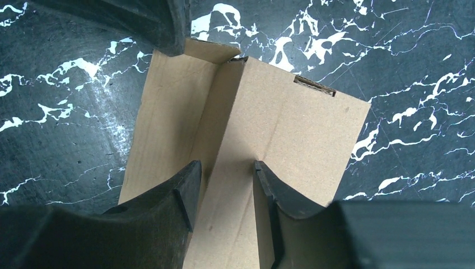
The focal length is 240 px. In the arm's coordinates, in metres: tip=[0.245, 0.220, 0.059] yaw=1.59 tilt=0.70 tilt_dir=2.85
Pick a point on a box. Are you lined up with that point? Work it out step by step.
Box: pixel (231, 112)
Where the gripper would land if it went straight down: (225, 165)
Gap right in the image ~ 0.003 m
Gap up in the image ~ 0.033 m
Image right, in the arm's axes = (cos(yaw), sin(yaw)) = (cos(1.59), sin(1.59)) = (-0.019, 1.000)
Image up, in the arm's axes = (-sin(yaw), cos(yaw)) = (-1.000, -0.019)
Move = gap right * image right + gap up * image up = 0.003 * (-0.019, 1.000) + 0.033 * (-1.000, -0.019) = (-0.033, 0.002) m
New position = tip + move = (0.245, 0.220) + (-0.033, 0.002) = (0.212, 0.222) m
Length of the move = sqrt((-0.033)**2 + 0.002**2) = 0.033 m
Lined up (within 0.02 m)? 0.033 >= 0.02, so no
